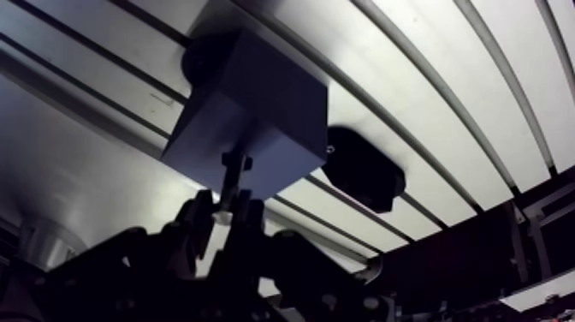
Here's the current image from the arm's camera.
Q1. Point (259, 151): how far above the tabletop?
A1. About 7.0 cm

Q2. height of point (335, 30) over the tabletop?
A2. About 0.0 cm

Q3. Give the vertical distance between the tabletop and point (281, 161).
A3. About 7.1 cm

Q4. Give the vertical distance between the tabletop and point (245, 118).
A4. About 7.0 cm

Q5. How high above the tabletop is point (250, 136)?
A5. About 7.1 cm

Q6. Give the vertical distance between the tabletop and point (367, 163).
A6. About 1.7 cm

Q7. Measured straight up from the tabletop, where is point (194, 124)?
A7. About 7.1 cm

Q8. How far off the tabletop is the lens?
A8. About 19.2 cm

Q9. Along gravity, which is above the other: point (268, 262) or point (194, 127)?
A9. Point (268, 262)

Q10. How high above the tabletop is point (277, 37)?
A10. About 0.0 cm

